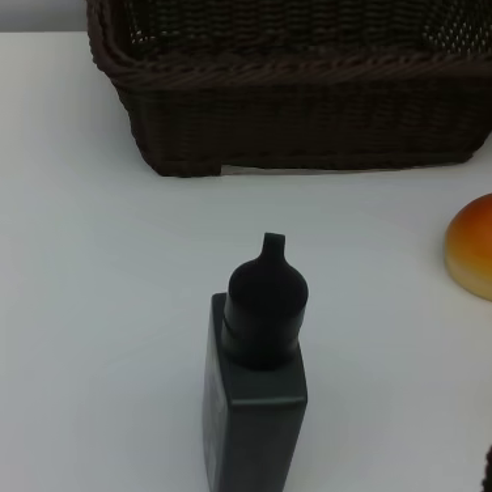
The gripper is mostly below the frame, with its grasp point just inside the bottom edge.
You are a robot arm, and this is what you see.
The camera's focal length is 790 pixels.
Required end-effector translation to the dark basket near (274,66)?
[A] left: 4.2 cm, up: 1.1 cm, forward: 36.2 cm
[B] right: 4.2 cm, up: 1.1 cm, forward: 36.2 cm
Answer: B
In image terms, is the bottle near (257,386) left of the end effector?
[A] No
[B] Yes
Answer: A
